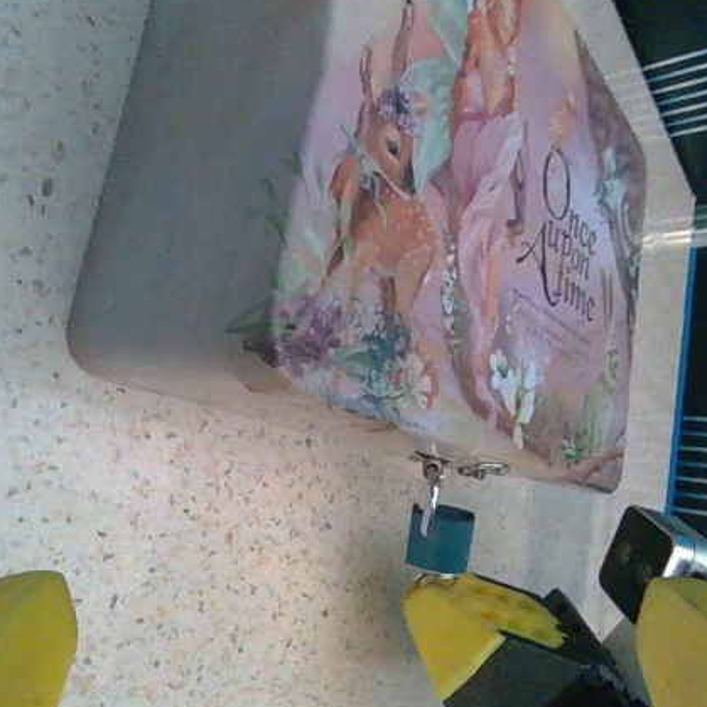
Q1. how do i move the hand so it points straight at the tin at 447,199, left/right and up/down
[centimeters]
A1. 2.5cm right; 3.1cm up

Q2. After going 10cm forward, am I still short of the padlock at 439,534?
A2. yes

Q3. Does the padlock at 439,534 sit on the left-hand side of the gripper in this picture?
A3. no

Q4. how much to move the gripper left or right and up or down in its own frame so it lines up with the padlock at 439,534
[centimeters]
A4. 3.3cm right; 10.0cm down

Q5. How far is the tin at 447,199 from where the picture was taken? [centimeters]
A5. 18.5cm

